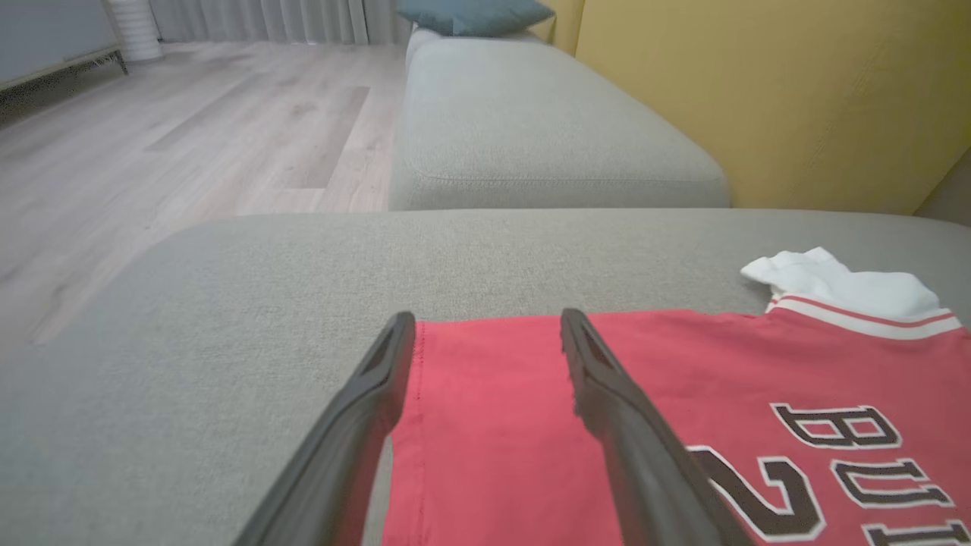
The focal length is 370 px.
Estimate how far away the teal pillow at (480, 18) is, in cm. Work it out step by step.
Real size ≈ 57.4 cm
Endpoints: (406, 18), (547, 18)
Size in pixels = 547 − 406 = 141 px
Depth = focal length × real size ÷ size in pixels = 370 × 57.4 ÷ 141 = 150.6 cm
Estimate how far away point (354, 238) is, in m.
0.345
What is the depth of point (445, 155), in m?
0.561
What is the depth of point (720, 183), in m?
0.612
